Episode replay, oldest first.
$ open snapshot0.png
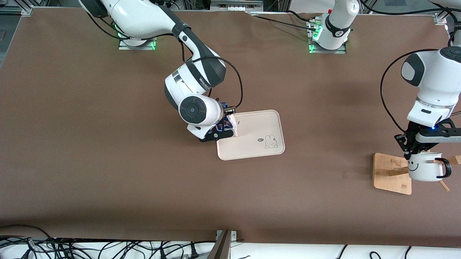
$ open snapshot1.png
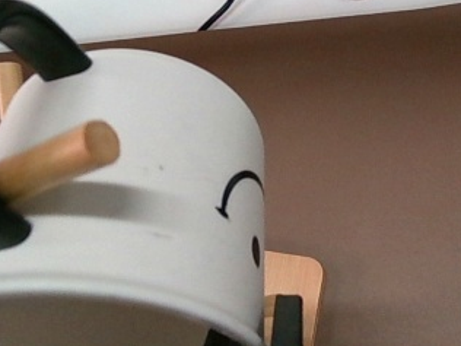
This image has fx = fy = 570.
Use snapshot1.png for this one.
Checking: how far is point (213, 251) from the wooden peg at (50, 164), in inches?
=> 1.6in
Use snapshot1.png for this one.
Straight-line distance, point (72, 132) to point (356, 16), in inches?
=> 17.4in
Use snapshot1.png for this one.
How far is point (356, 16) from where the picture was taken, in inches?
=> 20.0in
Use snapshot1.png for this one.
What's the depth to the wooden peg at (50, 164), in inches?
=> 4.7in
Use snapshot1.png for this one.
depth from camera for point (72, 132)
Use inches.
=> 4.6in
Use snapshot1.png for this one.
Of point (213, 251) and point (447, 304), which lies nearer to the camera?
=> point (213, 251)
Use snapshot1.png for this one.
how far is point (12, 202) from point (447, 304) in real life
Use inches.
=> 13.6in
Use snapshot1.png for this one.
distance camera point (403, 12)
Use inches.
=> 19.6in
